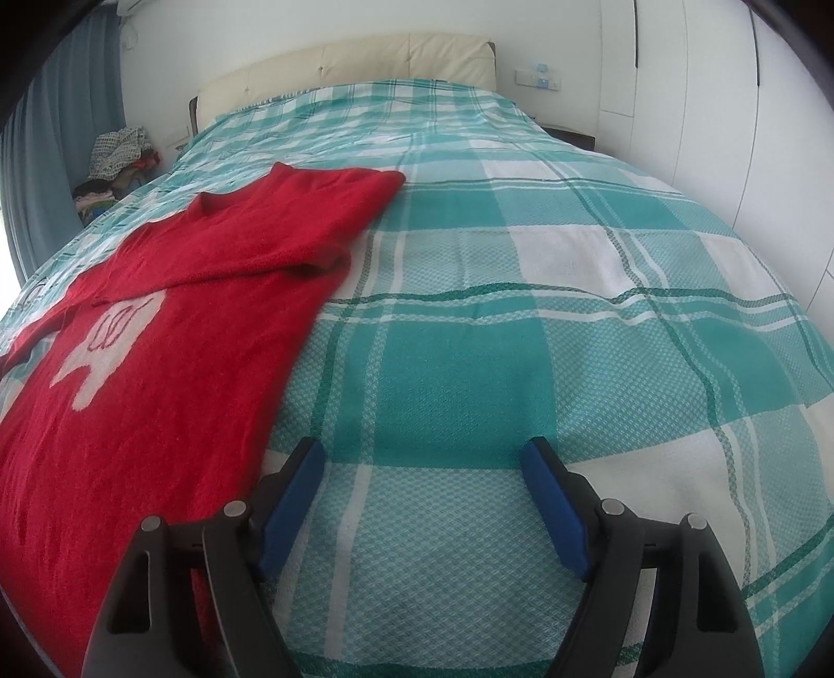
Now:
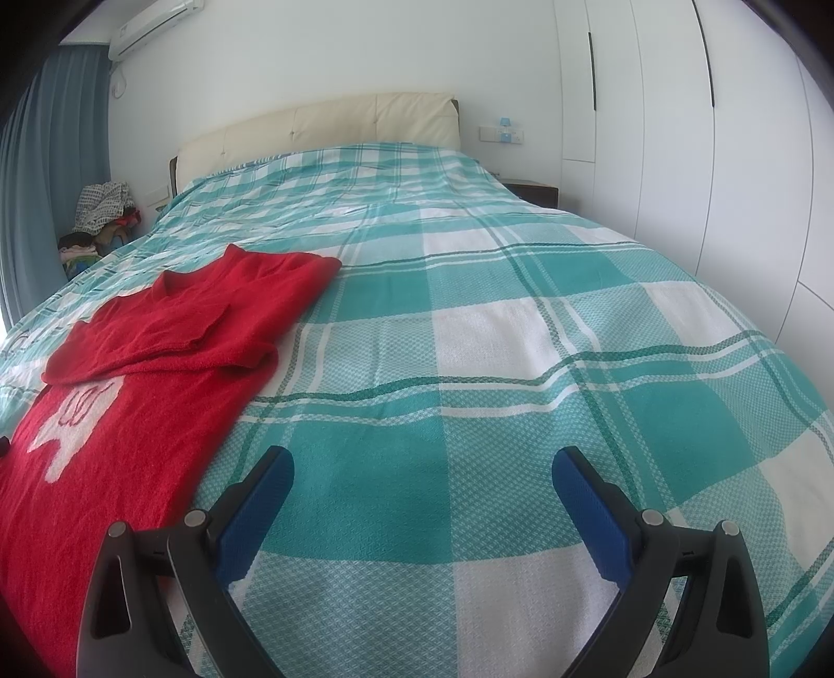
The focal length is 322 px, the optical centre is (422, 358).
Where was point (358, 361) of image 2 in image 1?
[442, 266]
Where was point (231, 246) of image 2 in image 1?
[277, 165]
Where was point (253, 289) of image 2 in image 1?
[311, 200]
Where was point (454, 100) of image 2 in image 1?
[491, 43]
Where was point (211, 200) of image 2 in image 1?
[236, 134]
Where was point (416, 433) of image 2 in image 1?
[517, 332]
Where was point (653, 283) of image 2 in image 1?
[705, 234]
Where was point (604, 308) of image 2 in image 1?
[667, 247]
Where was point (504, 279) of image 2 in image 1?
[571, 207]
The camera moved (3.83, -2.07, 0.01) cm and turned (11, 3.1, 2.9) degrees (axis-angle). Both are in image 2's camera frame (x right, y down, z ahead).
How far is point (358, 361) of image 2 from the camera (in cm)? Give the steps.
In image 1: (442, 266)
Lens distortion: small
Corrected for the turn = (442, 266) rotated by (-11, -3.1, -2.9) degrees = (421, 330)
Shift in x = 421 − 358 = 63 px
Pixels from centre = 421 − 422 = -1 px
Depth = (focal length × move right − pixels from centre × move ahead) / shift = (322 × 3.83 − (-1) × 0.01) / 63 = (1233.26 − (-0.01)) / 63 = 1233.27 / 63 = 19.6 cm
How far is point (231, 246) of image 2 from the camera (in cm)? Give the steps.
In image 1: (277, 165)
Lens distortion: too large to triangulate
Depth ≈ 33.0 cm
